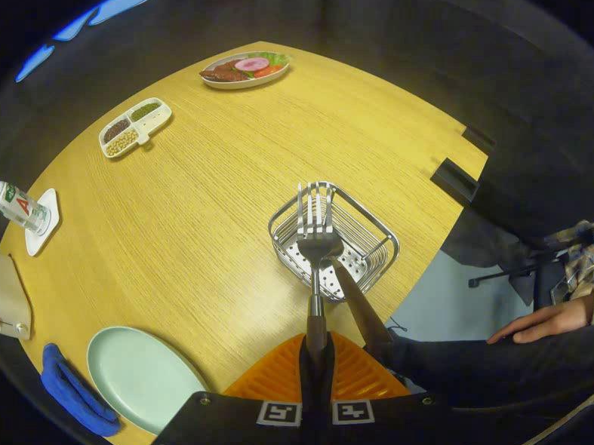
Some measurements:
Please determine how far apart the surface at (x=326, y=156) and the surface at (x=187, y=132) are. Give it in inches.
10
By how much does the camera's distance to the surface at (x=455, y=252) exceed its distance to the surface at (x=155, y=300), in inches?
34
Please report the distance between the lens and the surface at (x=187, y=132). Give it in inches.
15
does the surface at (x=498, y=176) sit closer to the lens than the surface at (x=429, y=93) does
No.
